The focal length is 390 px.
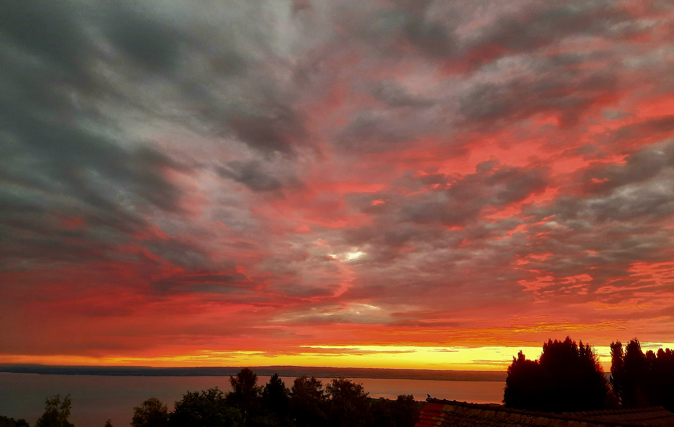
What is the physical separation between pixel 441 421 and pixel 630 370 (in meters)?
62.1

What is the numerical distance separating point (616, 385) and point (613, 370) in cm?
256

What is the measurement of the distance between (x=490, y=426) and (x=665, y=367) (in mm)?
61669

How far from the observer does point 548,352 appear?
63094mm

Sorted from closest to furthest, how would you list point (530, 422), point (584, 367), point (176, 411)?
1. point (530, 422)
2. point (176, 411)
3. point (584, 367)

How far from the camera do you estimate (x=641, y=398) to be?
58.3 metres

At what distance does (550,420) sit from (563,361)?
53710 millimetres

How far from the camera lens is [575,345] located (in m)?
61.8

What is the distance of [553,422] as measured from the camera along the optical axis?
50.9ft

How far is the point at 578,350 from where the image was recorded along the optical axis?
61.5 metres

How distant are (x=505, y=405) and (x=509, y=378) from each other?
4.48 m

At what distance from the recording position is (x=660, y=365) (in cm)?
5991

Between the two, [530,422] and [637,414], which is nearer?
[530,422]

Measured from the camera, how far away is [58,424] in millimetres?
67938

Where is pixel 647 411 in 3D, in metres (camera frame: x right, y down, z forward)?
(18.10, 11.53, 22.88)

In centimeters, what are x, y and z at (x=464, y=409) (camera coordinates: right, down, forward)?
(611, 941, 1886)

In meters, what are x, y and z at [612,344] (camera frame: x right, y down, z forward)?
(46.98, 22.26, 66.88)

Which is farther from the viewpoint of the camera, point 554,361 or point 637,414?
point 554,361

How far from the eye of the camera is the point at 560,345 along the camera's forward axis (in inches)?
2463

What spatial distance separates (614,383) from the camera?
63.6 meters

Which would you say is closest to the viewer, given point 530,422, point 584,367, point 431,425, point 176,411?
point 530,422

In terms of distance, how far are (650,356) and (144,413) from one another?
92.0m
